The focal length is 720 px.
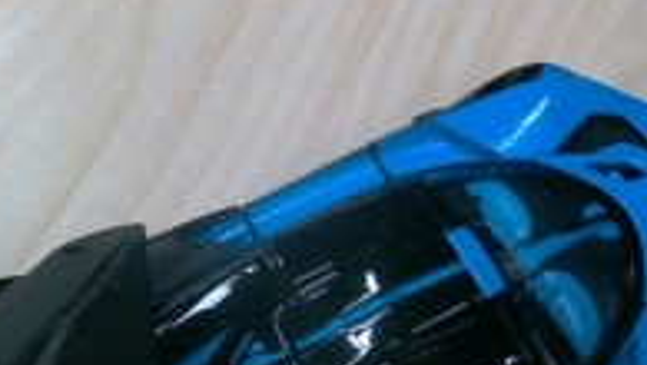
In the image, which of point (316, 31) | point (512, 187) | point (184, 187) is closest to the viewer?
point (512, 187)

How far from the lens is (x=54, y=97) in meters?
0.164

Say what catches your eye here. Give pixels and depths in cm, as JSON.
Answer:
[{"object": "car", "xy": [522, 174], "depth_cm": 12.1}]

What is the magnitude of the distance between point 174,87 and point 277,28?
2.9cm

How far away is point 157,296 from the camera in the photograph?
0.305 ft

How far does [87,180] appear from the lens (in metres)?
0.153

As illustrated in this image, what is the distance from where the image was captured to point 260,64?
0.169 m

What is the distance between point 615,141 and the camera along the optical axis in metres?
0.128

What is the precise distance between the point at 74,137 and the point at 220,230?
7.4cm

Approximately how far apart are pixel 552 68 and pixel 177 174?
79 millimetres

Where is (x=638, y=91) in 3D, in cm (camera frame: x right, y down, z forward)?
(7.2, -2.1, 16.4)

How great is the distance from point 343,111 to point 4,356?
0.354 ft

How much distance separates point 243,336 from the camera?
89 mm

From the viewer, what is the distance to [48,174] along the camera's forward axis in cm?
15.4

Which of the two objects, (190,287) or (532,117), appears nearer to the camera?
(190,287)

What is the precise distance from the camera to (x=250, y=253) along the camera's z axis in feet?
0.315

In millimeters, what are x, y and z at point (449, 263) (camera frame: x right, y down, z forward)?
(19, 13, 110)

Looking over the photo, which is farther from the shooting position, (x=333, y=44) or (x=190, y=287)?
(x=333, y=44)
